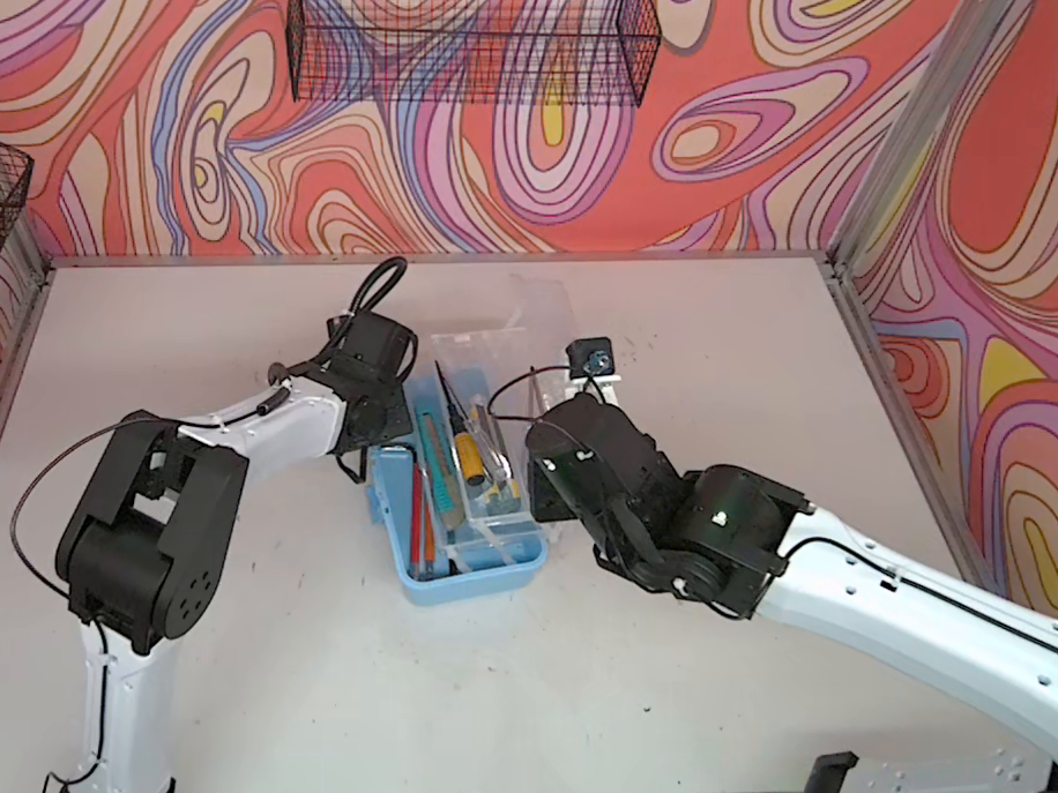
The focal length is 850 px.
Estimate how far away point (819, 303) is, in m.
1.214
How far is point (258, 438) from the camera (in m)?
0.610
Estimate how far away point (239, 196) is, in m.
1.202
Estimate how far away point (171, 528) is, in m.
0.539
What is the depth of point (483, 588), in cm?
85.6
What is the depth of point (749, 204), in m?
1.226
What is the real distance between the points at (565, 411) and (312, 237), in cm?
73.5
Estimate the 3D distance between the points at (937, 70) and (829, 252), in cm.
31.6
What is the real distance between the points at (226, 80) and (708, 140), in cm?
64.1
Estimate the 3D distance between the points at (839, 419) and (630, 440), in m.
0.648
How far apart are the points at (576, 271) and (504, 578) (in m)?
0.531
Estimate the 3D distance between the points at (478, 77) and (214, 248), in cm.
46.5
